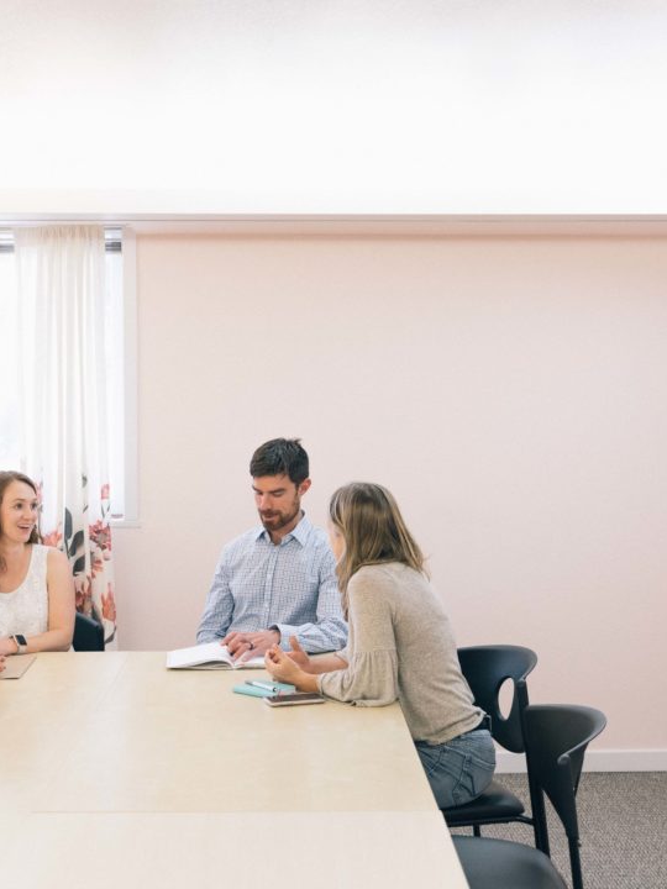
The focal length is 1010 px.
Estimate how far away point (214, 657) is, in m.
3.211
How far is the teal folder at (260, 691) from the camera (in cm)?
289.8
